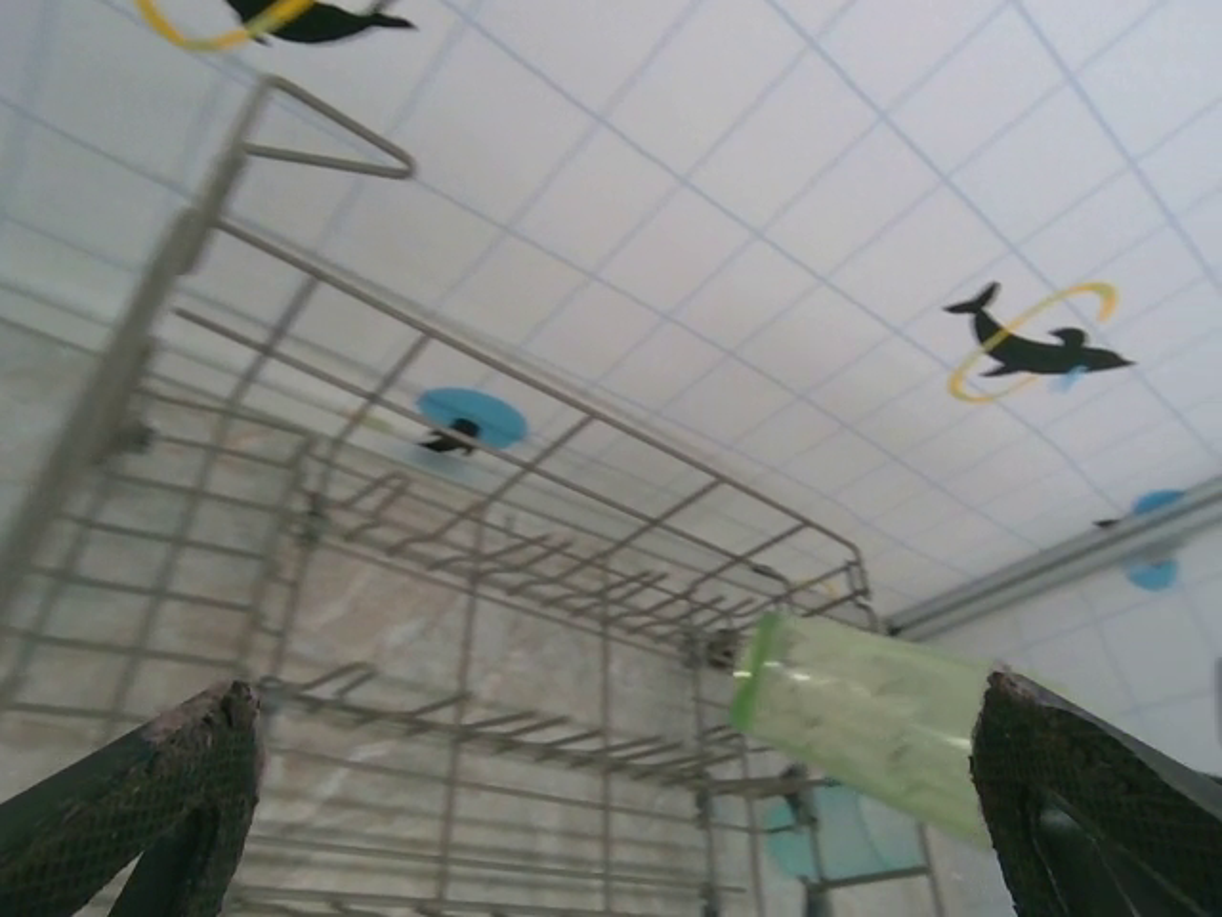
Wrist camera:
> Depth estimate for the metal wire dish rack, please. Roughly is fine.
Around 502 millimeters
